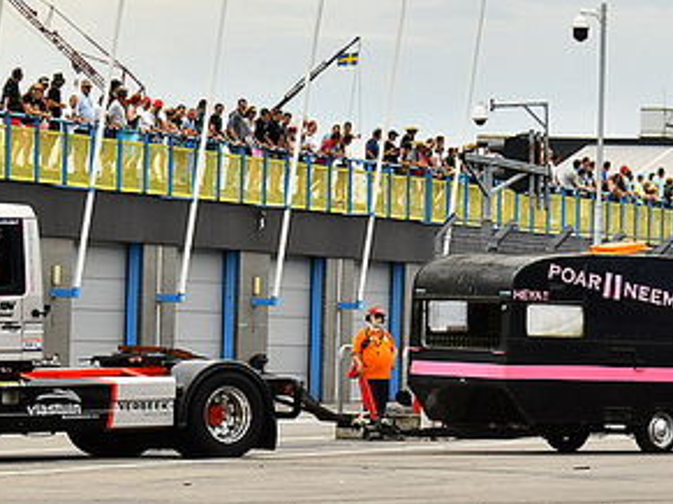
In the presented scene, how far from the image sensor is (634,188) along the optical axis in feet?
195

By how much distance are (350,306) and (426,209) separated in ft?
11.4

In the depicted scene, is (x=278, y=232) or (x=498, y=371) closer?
(x=498, y=371)

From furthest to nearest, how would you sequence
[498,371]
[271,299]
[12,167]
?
[271,299] > [12,167] > [498,371]

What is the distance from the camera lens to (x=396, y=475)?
2206 cm

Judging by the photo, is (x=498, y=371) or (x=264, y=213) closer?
(x=498, y=371)

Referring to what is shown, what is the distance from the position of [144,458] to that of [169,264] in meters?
20.6

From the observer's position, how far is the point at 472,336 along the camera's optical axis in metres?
28.7

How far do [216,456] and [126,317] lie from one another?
20169mm

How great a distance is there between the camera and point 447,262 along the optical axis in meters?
29.5

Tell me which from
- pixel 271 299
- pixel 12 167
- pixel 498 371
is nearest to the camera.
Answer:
pixel 498 371

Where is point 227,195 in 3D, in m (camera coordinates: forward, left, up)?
(45.01, 2.36, 1.23)

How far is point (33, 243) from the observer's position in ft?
73.5

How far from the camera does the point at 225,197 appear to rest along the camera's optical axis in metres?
44.9

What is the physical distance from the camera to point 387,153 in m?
49.8

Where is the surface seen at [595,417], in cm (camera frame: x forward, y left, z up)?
(2837, -353, -226)

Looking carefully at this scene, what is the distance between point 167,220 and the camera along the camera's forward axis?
43891 millimetres

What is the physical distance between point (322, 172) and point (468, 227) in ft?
19.9

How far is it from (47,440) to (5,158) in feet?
37.9

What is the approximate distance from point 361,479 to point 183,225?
77.4ft

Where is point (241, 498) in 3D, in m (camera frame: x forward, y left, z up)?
(18.40, 0.84, -2.19)

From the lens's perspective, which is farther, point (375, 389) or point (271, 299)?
point (271, 299)

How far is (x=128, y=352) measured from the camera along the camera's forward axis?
23.9 metres
